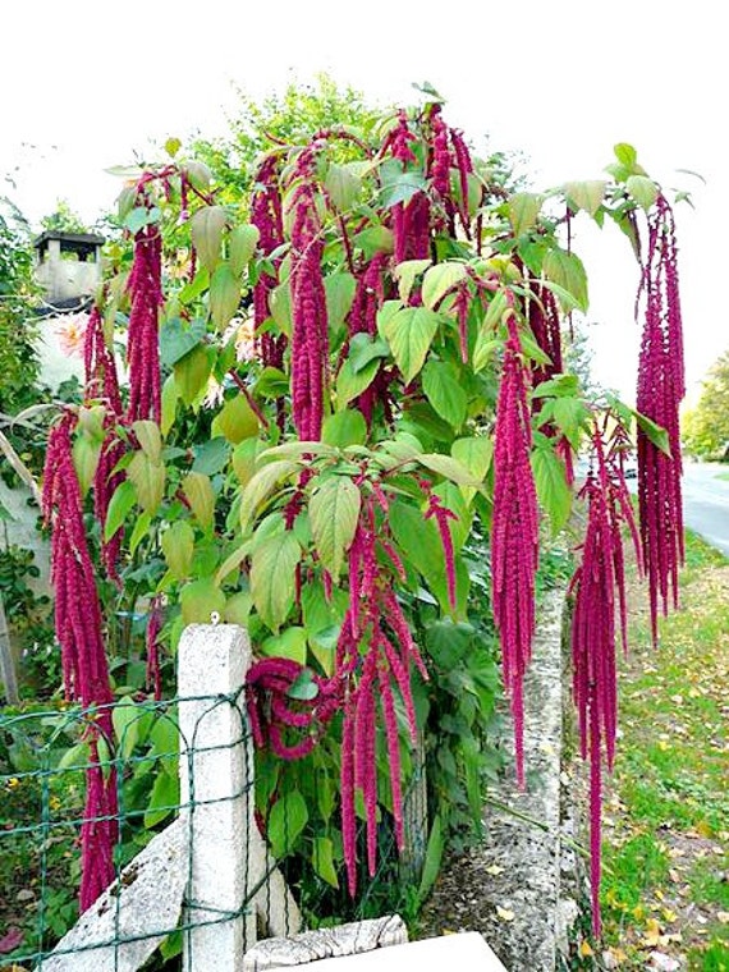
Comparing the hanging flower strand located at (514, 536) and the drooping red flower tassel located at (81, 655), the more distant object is the drooping red flower tassel.
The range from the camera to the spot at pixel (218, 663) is one hundred eighty-eight centimetres.
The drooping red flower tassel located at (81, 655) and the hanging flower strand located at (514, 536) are sixty-eight centimetres apart.
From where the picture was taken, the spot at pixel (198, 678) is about one hundred eighty-eight centimetres away.
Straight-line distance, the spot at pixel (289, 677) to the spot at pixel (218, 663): eleven centimetres.
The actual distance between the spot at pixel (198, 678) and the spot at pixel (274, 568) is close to twenty-one centimetres.
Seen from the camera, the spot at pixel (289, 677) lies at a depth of one hundred ninety-three centimetres.
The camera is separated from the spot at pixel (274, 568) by one hundred seventy-nine centimetres.
